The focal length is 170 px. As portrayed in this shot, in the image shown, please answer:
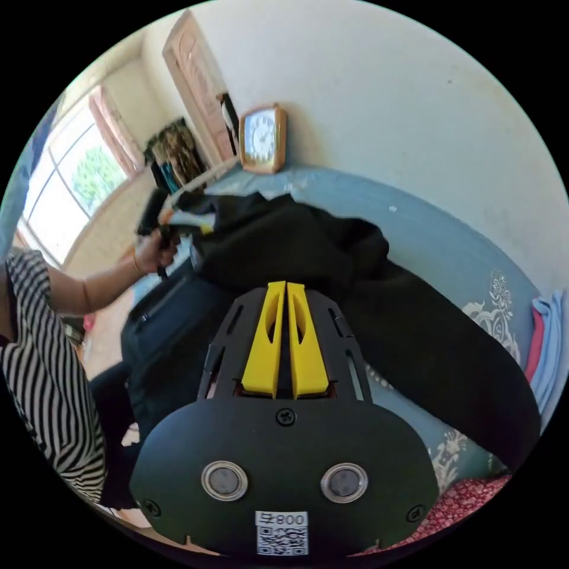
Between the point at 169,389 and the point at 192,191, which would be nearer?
the point at 169,389

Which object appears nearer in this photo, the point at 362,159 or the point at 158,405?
the point at 158,405

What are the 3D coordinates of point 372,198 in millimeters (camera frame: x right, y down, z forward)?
(247, -266, 407)

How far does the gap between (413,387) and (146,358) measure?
19.99 inches

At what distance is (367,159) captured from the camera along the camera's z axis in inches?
16.38

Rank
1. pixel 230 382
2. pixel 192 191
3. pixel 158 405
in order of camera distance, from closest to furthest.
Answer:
1. pixel 230 382
2. pixel 158 405
3. pixel 192 191

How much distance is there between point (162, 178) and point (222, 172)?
1.60m

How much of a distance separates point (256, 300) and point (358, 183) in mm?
567

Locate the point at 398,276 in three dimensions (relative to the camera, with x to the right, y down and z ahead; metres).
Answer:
(0.186, -0.022, 0.245)

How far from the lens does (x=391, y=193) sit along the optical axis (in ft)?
1.30

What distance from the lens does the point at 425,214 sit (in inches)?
12.97

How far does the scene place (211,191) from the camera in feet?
2.34

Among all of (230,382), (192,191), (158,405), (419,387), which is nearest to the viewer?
(230,382)

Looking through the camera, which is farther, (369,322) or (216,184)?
(216,184)

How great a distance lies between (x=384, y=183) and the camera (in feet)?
1.40

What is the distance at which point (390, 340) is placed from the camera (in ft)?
0.67

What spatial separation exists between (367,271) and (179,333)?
0.38 m

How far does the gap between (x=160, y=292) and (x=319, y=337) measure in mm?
484

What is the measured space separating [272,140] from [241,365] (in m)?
0.83

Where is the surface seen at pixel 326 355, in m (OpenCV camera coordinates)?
(0.017, 0.030, 0.071)

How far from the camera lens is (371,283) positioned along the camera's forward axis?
0.798ft

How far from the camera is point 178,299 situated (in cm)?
35.8

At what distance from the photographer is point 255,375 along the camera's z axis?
0.06 m
